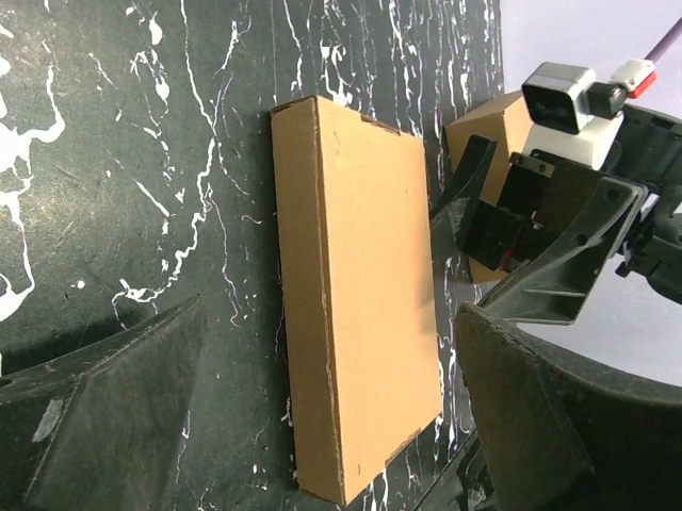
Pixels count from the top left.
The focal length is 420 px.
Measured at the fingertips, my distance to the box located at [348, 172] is 0.092 m.
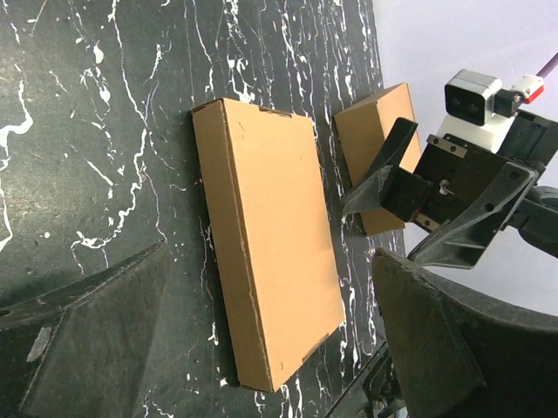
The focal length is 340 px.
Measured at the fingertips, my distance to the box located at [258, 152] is 0.115 m.
